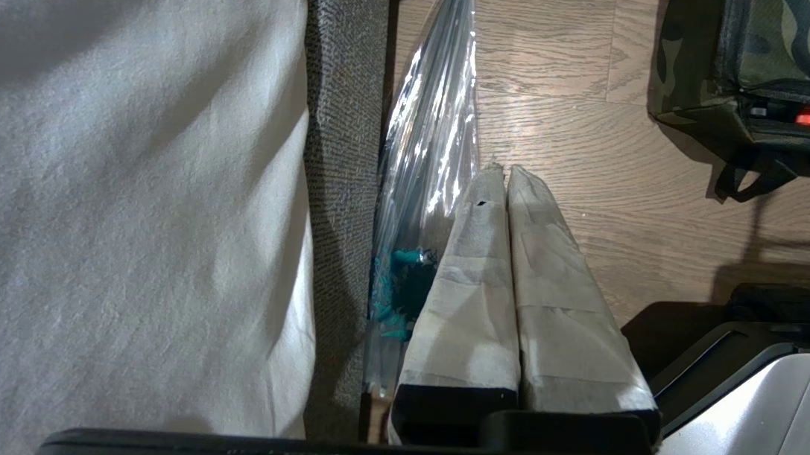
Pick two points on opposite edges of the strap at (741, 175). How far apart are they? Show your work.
Actual size ≈ 9.6 cm
Edges: (714, 186), (789, 158)
Size in pixels = √((789 - 714)² + (186 - 158)²) = 80 px
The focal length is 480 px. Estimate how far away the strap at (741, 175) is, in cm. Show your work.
Distance from the camera = focal length · actual size / size in pixels = 480 · 9.6 / 80 = 57.6 cm
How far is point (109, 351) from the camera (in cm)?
14.2
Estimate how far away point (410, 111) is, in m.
0.579
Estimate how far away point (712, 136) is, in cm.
55.2
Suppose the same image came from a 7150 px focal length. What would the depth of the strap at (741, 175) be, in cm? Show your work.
Distance from the camera = focal length · actual size / size in pixels = 7150 · 9.6 / 80 = 858.0 cm
